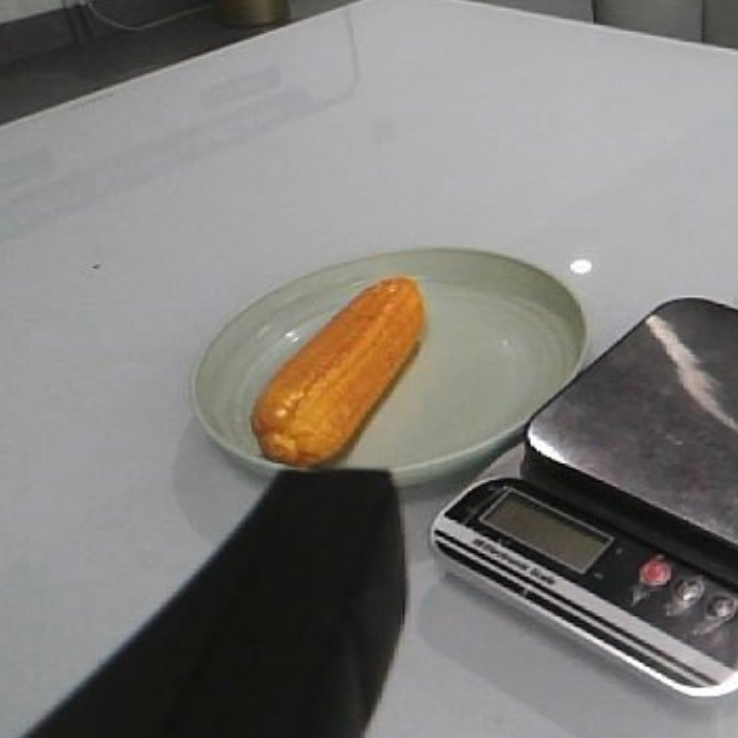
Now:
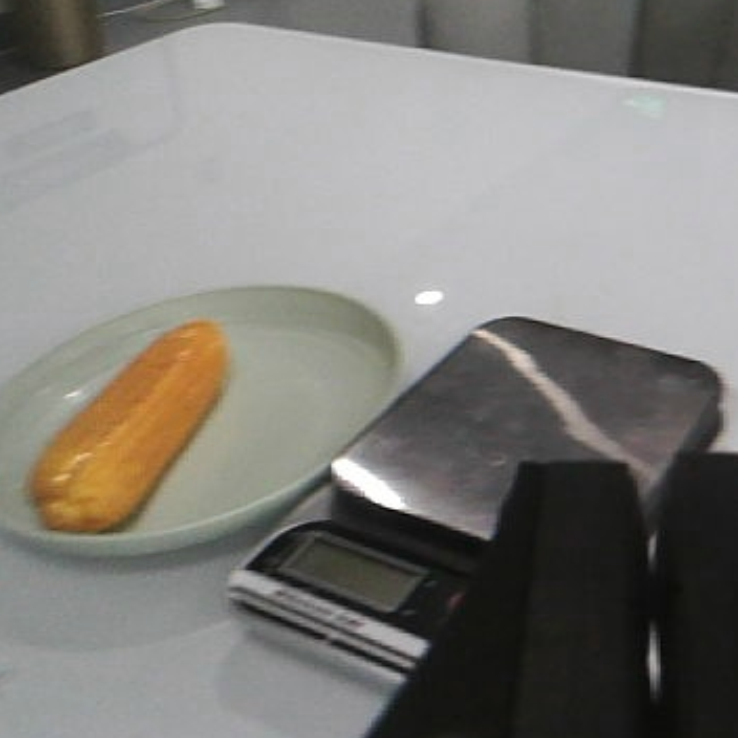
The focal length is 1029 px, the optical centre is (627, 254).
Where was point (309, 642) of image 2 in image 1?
[505, 592]
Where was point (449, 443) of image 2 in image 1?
[636, 415]
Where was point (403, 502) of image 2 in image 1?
[593, 469]
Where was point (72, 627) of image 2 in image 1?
hidden
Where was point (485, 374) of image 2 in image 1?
[668, 352]
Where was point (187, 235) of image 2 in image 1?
[382, 195]
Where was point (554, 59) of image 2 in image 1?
[723, 39]
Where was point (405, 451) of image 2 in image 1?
[593, 420]
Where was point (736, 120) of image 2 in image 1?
out of view
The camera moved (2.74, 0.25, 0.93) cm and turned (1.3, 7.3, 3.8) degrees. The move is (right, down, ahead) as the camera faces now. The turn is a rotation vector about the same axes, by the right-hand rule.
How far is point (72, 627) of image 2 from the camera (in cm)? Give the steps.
Match in image 1: hidden, so can't triangulate
Depth by eye ≈ 41.4 cm
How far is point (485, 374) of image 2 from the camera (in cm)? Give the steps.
Match in image 1: (668, 352)
Lens distortion: small
Without the rotation = (668, 352) rotated by (-1.3, -7.3, -3.8) degrees = (544, 377)
Parallax in x = 544 − 485 = 59 px
Pixels from centre = 544 − 627 = -83 px
Depth = (focal length × move right − pixels from centre × move ahead) ÷ parallax = (1029 × 2.74 − (-83) × 0.93) ÷ 59 = (2819.46 − (-77.19)) ÷ 59 = 2896.65 ÷ 59 = 49.1 cm
